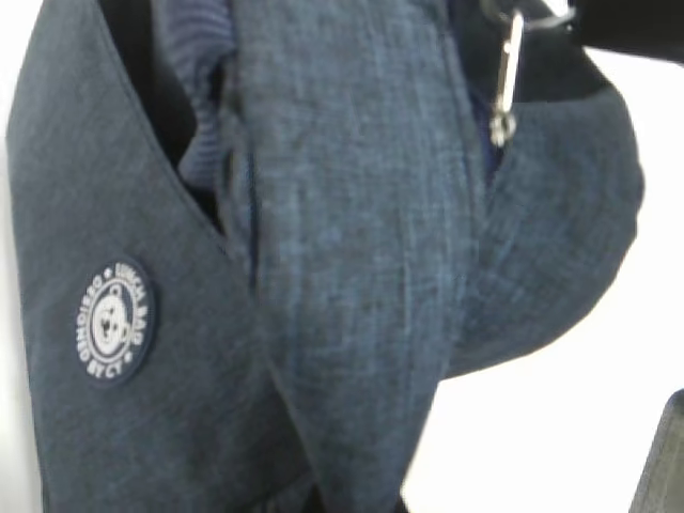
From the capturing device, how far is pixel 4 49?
26.2 centimetres

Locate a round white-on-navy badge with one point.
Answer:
[112,322]
